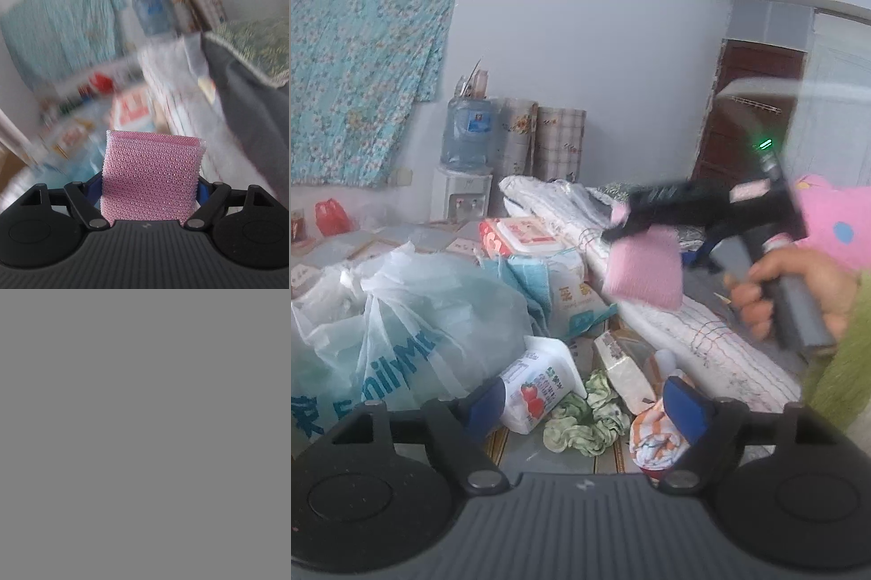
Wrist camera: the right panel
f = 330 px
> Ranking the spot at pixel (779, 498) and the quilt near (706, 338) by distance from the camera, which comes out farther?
The quilt near (706, 338) sits farther back.
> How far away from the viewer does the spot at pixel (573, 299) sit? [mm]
Roughly 393 millimetres.
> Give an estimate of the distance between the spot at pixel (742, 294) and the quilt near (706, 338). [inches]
Estimated: 4.6 inches.
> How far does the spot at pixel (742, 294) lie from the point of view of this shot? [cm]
Its depth is about 24.9 centimetres.
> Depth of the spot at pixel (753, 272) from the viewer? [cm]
23.6 centimetres from the camera.
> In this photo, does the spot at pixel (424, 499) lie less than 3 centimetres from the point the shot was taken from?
No
